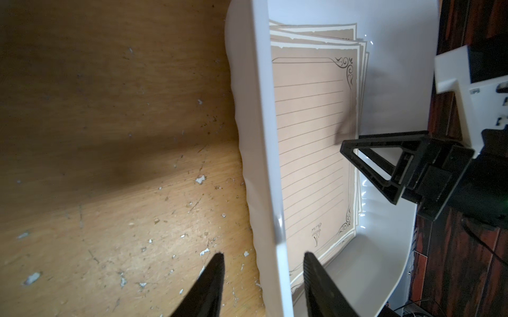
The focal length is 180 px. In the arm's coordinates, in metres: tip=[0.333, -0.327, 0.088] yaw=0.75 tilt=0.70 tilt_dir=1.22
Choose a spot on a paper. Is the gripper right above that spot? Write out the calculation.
Paper: pixel (310, 137)
Where the gripper would land: (210, 211)
Error right in the image ≈ 0.115 m
Error up in the image ≈ 0.054 m
Image right, in the arm's axes = (cos(yaw), sin(yaw)) = (cos(0.75), sin(0.75)) = (0.732, 0.682)
Image up, in the arm's axes = (-sin(yaw), cos(yaw)) = (-0.682, 0.732)
Move = error right × image right + error up × image up = 0.115 × (0.732, 0.682) + 0.054 × (-0.682, 0.732) = (0.047, 0.118) m
Goal = tip + move = (0.333, -0.327) + (0.047, 0.118) = (0.380, -0.209) m
Distance to move = √(0.047² + 0.118²) = 0.127 m
Lined up (within 0.02 m)? 0.127 ≥ 0.02, so no
